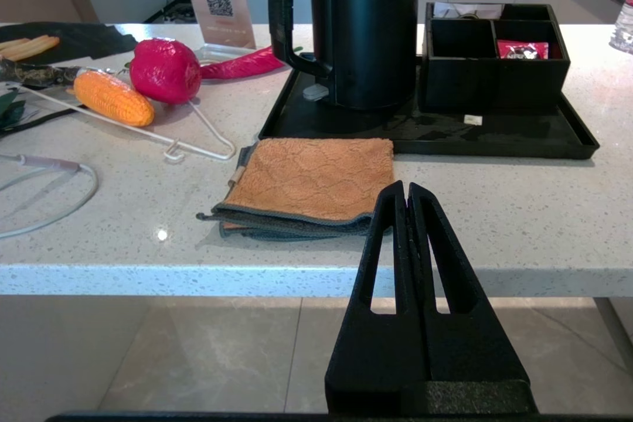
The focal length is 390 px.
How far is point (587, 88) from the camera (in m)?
0.544
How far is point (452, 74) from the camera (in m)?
0.458
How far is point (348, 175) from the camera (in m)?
0.347
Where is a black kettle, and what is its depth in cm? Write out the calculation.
Location: (361, 68)
Edges: (275, 55), (415, 55)
Span in pixels = 415 - 275 = 140 px
True span ≈ 16.6 cm
Depth = focal length * true span / span in pixels = 390 * 16.6 / 140 = 46.2 cm
